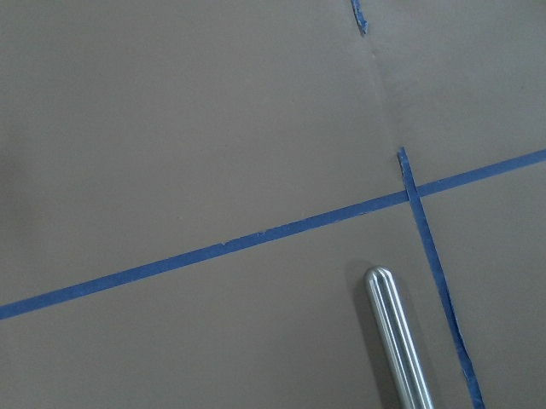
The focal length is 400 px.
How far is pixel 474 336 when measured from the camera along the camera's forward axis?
1.096ft

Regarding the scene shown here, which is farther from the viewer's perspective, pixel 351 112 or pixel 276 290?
pixel 351 112

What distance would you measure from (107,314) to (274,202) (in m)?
0.156

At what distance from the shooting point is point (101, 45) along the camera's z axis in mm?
325

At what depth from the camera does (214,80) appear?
0.333 m

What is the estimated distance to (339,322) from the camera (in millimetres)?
323

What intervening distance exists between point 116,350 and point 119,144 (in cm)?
16.1

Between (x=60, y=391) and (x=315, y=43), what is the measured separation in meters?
0.346

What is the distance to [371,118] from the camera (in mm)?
344

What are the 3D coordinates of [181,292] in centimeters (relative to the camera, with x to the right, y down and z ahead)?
(-7.2, 6.8, 31.2)

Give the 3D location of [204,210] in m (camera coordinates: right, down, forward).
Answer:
(-0.056, 0.003, 0.321)

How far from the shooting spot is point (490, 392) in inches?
13.02

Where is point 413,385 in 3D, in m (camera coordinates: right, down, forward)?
(0.108, 0.139, 0.307)

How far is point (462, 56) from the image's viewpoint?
36.0cm

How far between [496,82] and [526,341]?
231mm

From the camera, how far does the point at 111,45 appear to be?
12.84 inches

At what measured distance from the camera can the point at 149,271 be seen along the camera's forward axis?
1.021 ft

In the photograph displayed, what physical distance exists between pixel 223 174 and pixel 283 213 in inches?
2.31

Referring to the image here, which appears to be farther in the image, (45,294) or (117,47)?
(117,47)

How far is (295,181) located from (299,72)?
9.5 cm

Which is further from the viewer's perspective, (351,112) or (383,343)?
(351,112)
